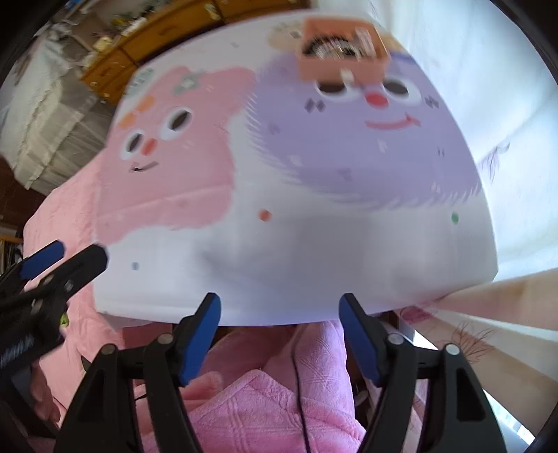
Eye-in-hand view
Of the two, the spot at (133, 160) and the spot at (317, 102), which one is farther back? The spot at (133, 160).
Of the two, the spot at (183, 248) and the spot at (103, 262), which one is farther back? The spot at (183, 248).
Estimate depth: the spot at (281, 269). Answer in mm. 225 mm.
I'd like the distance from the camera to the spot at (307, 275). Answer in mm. 219 mm.
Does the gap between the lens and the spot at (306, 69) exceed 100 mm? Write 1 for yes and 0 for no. 1
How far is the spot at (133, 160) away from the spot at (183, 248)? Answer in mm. 213 mm.
